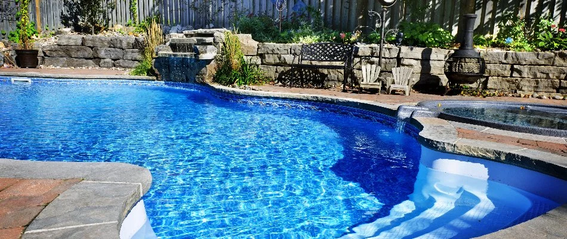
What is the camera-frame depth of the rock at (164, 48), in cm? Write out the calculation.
Opposite edges: (155, 50), (172, 50)
Actual size parallel to the image plane ≈ 37.7 cm
Apparent size = 172 - 155 = 17 px
Focal length ≈ 410 px
Depth = focal length × actual size / apparent size = 410 × 37.7 / 17 = 909.2 cm
